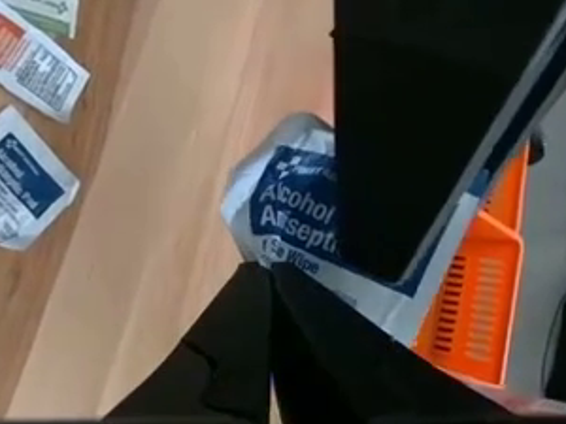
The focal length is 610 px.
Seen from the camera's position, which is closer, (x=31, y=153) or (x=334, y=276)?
(x=334, y=276)

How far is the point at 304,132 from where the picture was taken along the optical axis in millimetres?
116

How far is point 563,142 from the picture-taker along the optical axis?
9.136 feet

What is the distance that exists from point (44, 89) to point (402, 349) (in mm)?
239

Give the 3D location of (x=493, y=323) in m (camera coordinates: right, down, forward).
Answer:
(0.150, 0.080, 0.466)

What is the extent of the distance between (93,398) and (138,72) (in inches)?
6.43

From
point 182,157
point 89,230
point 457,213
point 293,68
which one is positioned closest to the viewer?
point 457,213

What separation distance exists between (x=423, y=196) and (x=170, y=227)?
24.1cm

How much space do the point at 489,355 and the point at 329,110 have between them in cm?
21.1

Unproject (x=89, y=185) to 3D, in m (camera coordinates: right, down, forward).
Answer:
(-0.094, -0.013, 0.286)

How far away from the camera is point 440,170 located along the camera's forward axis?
0.092m

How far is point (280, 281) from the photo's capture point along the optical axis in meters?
0.096

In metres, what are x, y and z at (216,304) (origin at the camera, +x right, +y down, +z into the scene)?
(-0.010, 0.013, 0.086)

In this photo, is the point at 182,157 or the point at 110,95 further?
the point at 182,157

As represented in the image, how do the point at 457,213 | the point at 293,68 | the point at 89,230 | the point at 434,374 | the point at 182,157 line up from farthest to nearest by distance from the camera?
the point at 293,68
the point at 182,157
the point at 89,230
the point at 457,213
the point at 434,374

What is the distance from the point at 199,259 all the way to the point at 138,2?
0.140 meters

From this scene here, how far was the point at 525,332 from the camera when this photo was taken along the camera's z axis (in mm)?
2487

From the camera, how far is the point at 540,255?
8.540 feet

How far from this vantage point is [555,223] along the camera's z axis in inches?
106.83

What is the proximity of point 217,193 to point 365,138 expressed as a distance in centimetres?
25.4

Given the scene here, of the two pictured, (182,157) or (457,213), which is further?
(182,157)

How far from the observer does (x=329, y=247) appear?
10.5 cm

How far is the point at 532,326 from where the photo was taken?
2.541 m
